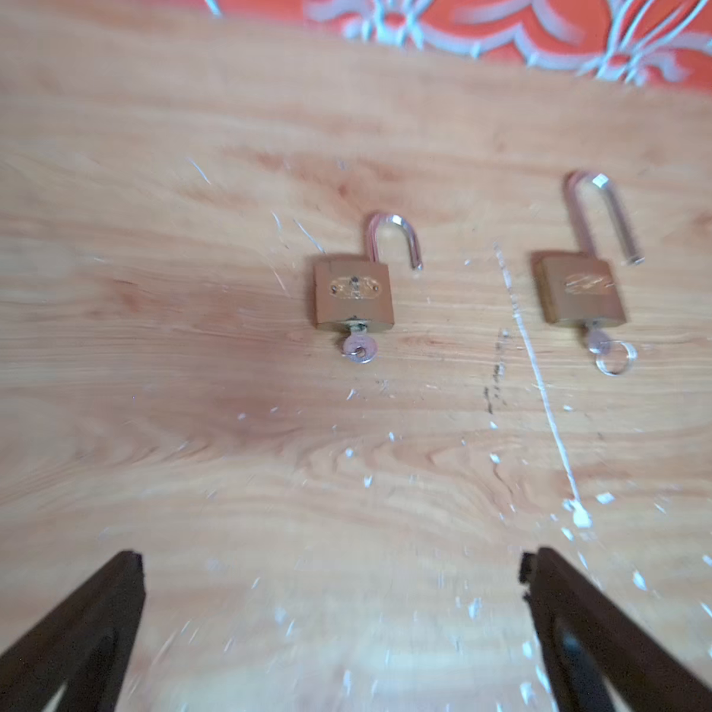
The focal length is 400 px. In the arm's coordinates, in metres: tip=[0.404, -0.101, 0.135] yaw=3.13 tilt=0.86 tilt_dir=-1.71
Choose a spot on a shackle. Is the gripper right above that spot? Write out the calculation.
Shackle: at (379, 218)
Where the gripper would land: (292, 542)
Offset right in the image ≈ 0.056 m
Offset up in the image ≈ 0.197 m
Image right, in the arm's axes = (cos(yaw), sin(yaw)) = (cos(3.13), sin(3.13)) = (-1.000, 0.012)
Image up, in the arm's axes = (-sin(yaw), cos(yaw)) = (-0.012, -1.000)
Move = offset right × image right + offset up × image up = 0.056 × (-1.000, 0.012) + 0.197 × (-0.012, -1.000) = (-0.058, -0.196) m
Goal = tip + move = (0.404, -0.101) + (-0.058, -0.196) = (0.346, -0.297) m
Distance to move = √((-0.058)² + (-0.196)²) = 0.204 m
Lined up (within 0.02 m)? 0.204 ≥ 0.02, so no
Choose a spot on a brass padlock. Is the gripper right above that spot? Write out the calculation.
Brass padlock: at (351, 283)
Where the gripper would land: (292, 542)
Offset right in the image ≈ 0.031 m
Offset up in the image ≈ 0.139 m
Image right, in the arm's axes = (cos(yaw), sin(yaw)) = (cos(3.13), sin(3.13)) = (-1.000, 0.012)
Image up, in the arm's axes = (-sin(yaw), cos(yaw)) = (-0.012, -1.000)
Move = offset right × image right + offset up × image up = 0.031 × (-1.000, 0.012) + 0.139 × (-0.012, -1.000) = (-0.033, -0.139) m
Goal = tip + move = (0.404, -0.101) + (-0.033, -0.139) = (0.371, -0.240) m
Distance to move = √((-0.033)² + (-0.139)²) = 0.143 m
Lined up (within 0.02 m)? 0.143 ≥ 0.02, so no
